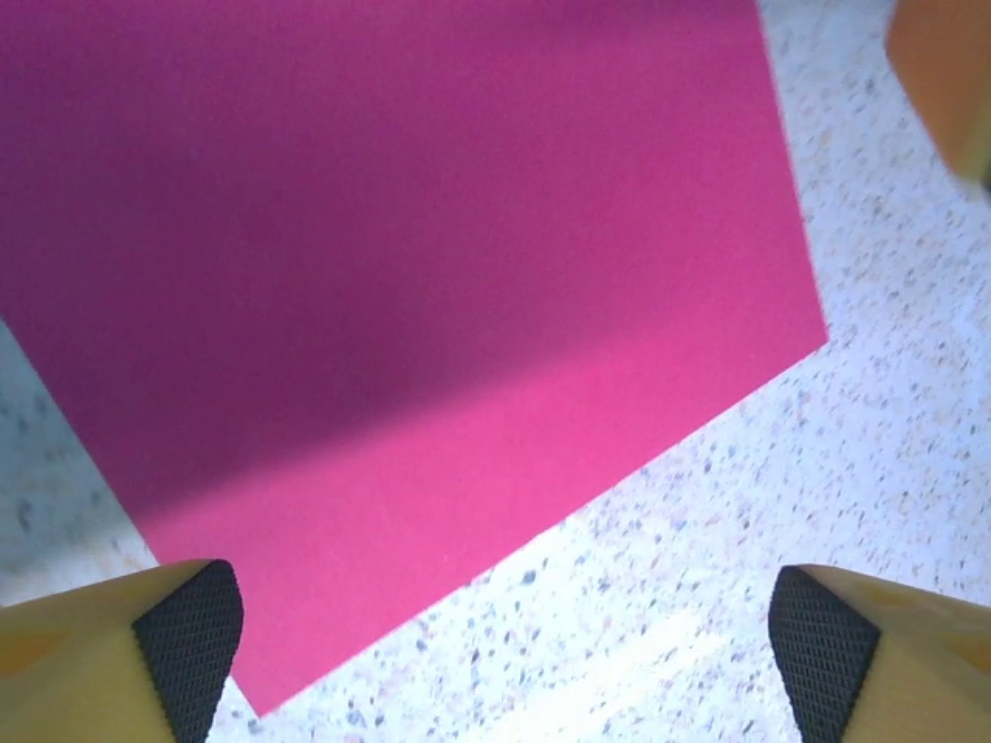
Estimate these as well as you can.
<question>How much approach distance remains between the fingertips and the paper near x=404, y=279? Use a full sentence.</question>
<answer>In the pointing direction, the distance still to close between the jaws and the paper near x=404, y=279 is 5.5 cm.</answer>
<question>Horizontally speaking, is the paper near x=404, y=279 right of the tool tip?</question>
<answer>No</answer>
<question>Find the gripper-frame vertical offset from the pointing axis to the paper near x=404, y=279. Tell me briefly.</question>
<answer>Shift 3.2 cm up.</answer>
